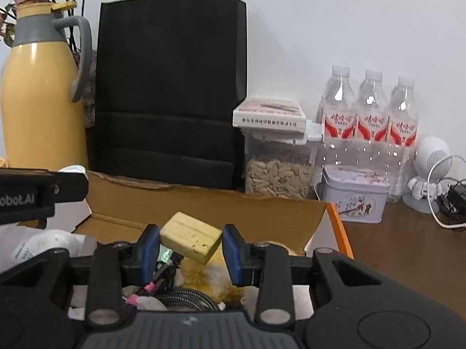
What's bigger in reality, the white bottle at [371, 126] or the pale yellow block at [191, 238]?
white bottle
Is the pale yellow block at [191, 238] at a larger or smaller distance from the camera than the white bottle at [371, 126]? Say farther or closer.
closer
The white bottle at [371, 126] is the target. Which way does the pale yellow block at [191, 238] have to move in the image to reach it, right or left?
right
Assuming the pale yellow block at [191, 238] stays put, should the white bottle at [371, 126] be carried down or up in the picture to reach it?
down
